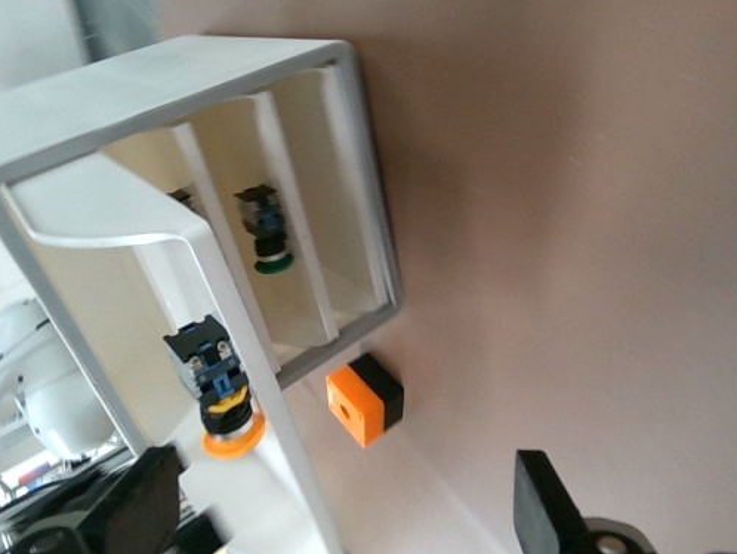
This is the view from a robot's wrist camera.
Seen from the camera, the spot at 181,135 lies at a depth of 415 millimeters.
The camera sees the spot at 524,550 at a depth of 139 millimeters.
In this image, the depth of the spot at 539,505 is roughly 124 millimeters.
